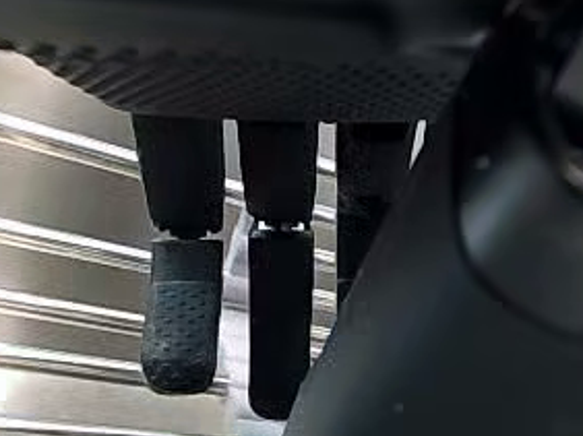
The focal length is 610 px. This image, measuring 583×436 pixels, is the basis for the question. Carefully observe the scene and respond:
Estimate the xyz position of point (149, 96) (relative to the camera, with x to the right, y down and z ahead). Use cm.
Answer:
(-1.8, -1.5, 8.4)

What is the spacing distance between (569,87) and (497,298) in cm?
1.7

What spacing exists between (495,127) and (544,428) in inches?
1.06

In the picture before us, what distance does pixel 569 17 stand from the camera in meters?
0.048

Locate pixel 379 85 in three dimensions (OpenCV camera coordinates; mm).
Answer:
(11, -15, 74)

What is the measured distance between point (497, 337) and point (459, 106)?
20 millimetres

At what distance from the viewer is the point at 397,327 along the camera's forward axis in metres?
0.055

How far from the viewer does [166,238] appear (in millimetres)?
147

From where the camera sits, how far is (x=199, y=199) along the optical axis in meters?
0.141

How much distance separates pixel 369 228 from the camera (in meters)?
0.146

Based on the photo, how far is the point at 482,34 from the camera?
0.054m

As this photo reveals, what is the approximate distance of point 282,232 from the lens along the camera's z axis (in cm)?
14.7

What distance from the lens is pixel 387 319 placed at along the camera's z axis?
5.6 centimetres

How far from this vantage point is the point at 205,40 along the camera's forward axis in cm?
5.8

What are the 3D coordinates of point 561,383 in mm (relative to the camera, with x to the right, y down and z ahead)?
(23, 14, 50)
